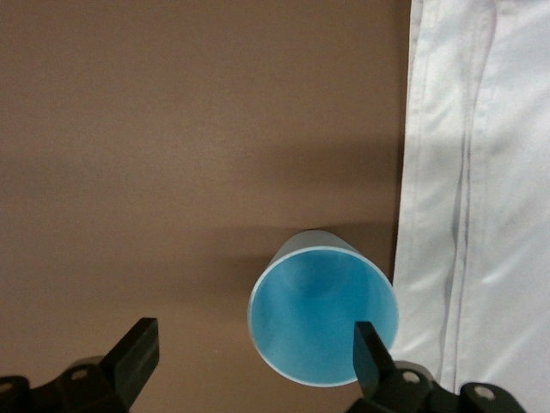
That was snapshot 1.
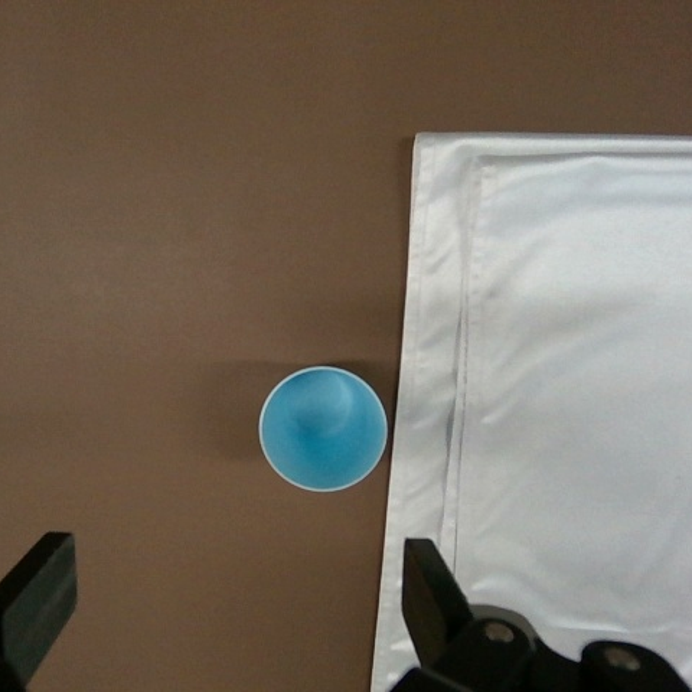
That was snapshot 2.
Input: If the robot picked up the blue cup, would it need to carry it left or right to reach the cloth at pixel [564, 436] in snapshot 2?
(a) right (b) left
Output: a
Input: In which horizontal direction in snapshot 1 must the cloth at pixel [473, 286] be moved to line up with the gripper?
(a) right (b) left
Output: b
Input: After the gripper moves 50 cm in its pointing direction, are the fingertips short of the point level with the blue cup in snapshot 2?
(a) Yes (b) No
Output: b
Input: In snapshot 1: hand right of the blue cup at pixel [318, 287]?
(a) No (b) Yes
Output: a
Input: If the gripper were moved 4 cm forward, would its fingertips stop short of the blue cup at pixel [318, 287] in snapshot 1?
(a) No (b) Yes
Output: b
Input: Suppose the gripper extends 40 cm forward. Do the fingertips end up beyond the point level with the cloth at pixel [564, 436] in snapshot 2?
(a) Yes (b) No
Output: a
